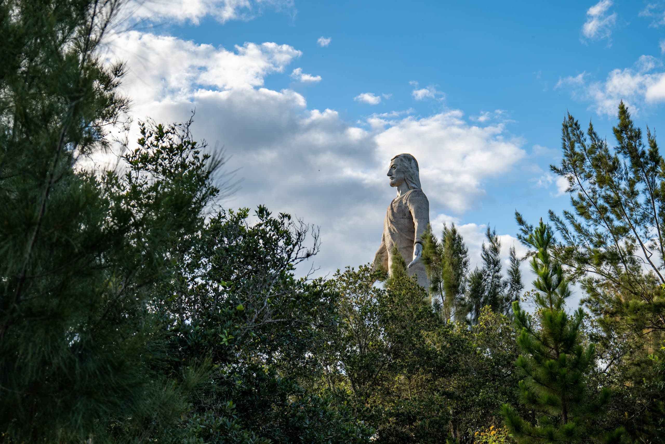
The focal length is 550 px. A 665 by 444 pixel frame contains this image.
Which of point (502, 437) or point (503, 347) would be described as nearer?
point (502, 437)

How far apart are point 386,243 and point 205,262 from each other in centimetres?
919

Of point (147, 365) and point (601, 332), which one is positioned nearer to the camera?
point (147, 365)

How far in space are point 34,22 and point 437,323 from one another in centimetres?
823

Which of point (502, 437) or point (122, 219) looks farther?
point (502, 437)

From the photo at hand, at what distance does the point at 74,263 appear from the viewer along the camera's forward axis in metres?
2.81

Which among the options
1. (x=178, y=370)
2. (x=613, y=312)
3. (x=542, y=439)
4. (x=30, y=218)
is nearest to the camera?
(x=30, y=218)

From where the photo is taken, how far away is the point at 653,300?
9234 millimetres

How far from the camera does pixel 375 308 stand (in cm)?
903

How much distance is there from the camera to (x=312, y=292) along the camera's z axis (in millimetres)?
6082

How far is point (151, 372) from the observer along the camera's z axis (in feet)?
12.0

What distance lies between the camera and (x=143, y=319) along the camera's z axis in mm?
3701

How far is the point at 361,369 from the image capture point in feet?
27.8

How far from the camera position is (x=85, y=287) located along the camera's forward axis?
296cm

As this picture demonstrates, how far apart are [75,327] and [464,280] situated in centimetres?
1361

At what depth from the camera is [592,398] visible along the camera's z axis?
25.8ft

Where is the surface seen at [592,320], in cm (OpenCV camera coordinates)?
(491, 185, 1047)

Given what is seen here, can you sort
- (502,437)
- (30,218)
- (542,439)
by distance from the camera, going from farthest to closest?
(502,437), (542,439), (30,218)

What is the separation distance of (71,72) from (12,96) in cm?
43

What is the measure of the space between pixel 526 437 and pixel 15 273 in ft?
21.6

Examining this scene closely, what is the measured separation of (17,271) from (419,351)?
7291 millimetres

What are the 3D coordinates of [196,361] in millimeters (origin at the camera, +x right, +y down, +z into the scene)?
(-1150, 1179, 4691)

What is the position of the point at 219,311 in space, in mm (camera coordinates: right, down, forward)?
(-1117, 888, 5480)
